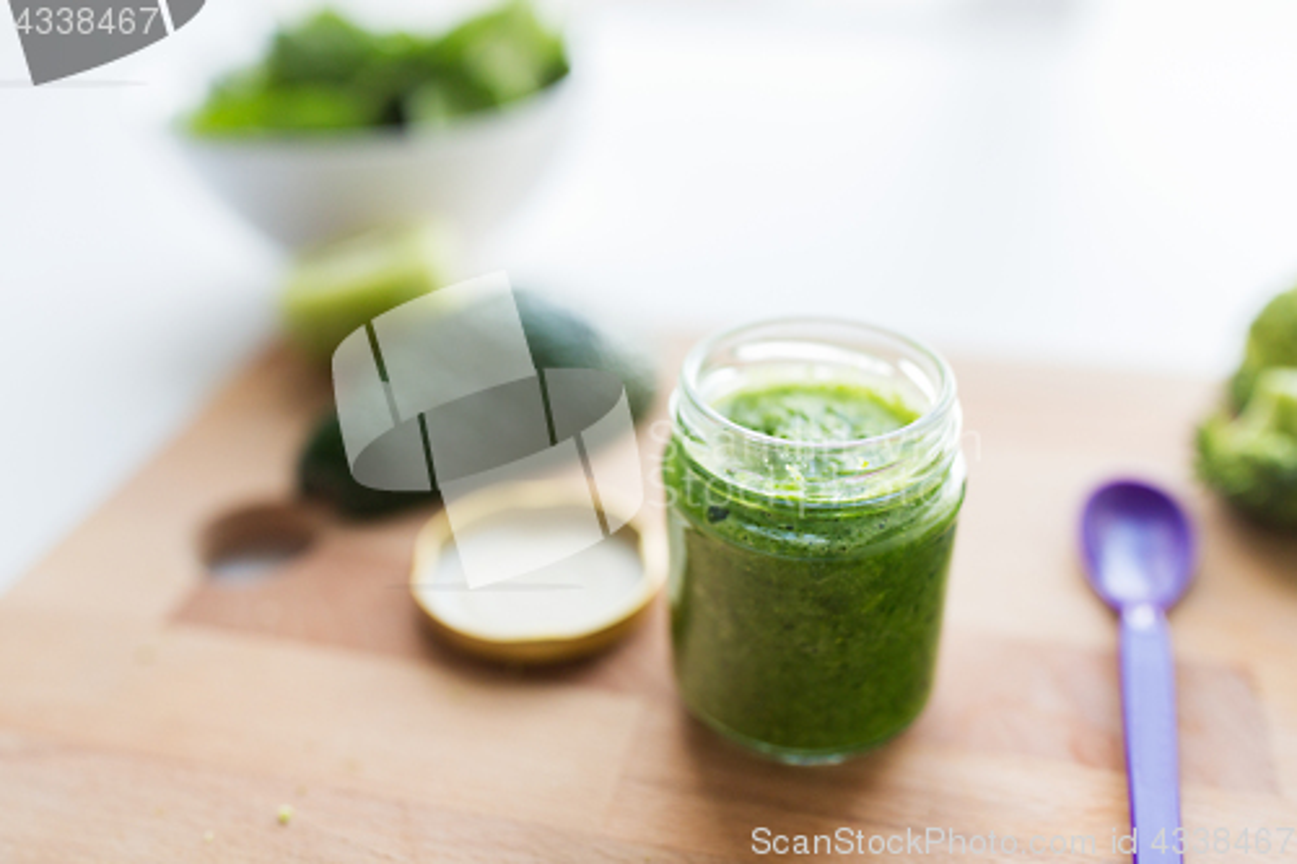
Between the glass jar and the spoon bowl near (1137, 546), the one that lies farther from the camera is the spoon bowl.
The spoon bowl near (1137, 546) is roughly 3.0 centimetres across.
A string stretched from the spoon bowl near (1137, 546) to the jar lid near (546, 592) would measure 15.4 centimetres.
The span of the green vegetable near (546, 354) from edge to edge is 6.1 centimetres.
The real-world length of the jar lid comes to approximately 6.4 centimetres.
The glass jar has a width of 6.1 centimetres.
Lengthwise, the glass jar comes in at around 9.6 centimetres.
